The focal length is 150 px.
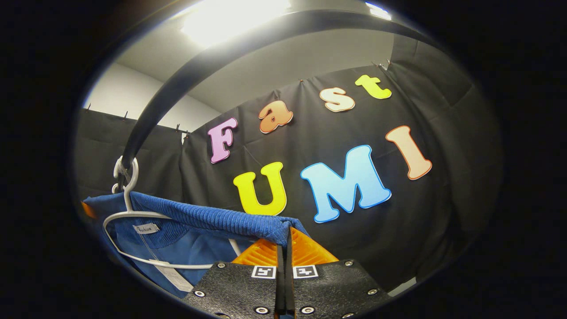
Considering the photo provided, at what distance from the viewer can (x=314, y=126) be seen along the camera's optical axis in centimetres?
71.3

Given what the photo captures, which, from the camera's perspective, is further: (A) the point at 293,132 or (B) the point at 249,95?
(B) the point at 249,95

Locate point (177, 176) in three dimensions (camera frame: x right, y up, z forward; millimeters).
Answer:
(-853, -118, 896)

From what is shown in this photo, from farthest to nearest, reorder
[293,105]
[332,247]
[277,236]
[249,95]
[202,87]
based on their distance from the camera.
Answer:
[249,95] > [202,87] > [293,105] > [332,247] > [277,236]

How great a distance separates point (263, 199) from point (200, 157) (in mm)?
638

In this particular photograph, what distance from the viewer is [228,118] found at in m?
0.990

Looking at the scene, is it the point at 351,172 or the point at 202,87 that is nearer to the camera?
the point at 351,172

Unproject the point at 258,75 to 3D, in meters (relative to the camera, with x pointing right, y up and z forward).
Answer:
(-0.417, 1.571, 1.826)

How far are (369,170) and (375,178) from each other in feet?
0.160

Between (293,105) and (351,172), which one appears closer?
(351,172)

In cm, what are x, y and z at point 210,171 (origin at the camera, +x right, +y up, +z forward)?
(-52.2, -6.5, 90.5)

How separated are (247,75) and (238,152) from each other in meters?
1.757

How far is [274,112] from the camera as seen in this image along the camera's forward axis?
2.804 ft

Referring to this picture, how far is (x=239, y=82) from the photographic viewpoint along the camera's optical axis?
6.156 ft

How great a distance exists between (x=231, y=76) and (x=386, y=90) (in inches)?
81.45

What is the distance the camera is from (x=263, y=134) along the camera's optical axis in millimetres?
835

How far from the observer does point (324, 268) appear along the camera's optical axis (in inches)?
2.37

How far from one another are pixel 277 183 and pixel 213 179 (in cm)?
48.9

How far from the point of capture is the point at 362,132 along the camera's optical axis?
602mm

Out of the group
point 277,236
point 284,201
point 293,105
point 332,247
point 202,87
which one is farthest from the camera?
point 202,87

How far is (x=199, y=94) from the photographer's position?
1.828 meters

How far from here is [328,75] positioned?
2.608 ft

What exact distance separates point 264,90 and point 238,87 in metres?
0.479
